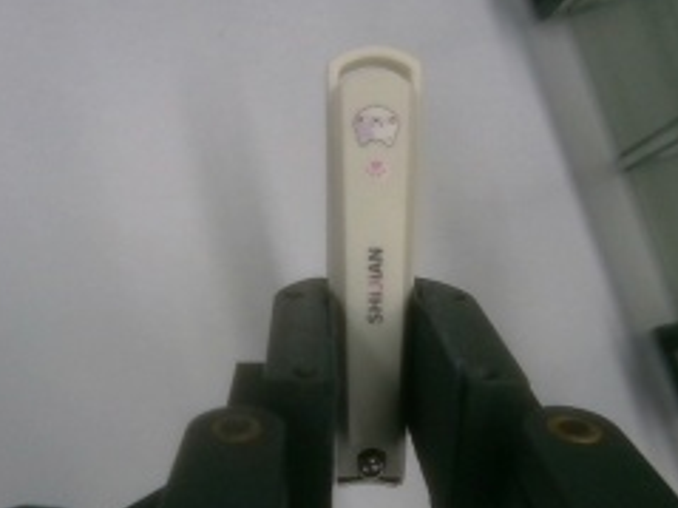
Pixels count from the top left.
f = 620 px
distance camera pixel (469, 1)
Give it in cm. 18.2
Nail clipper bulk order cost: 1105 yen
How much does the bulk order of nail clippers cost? The bulk order costs 1105 yen.
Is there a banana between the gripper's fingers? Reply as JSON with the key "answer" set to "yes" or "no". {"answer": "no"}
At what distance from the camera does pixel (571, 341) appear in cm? 16.9
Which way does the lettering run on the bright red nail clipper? The nail clipper is cream rather than bright red, and its lettering runs lengthwise along it.
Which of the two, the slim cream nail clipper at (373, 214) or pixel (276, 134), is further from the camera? pixel (276, 134)
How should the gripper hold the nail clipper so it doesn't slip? Grip both sides firmly and evenly.
